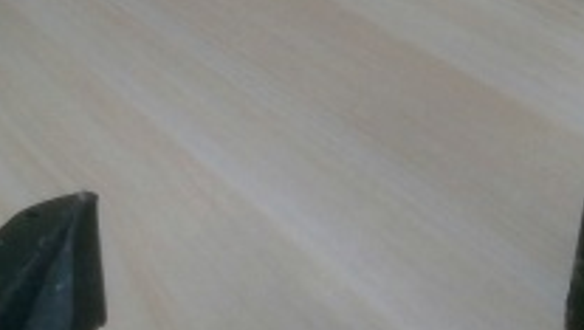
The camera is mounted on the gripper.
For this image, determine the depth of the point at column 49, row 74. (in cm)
I'd estimate 22.3 cm.
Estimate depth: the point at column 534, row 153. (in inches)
Its depth is about 7.0 in.
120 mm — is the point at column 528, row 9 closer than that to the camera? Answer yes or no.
no
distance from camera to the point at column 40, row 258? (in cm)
Somewhere near 7.6 cm.
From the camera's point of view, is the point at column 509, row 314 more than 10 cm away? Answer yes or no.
yes
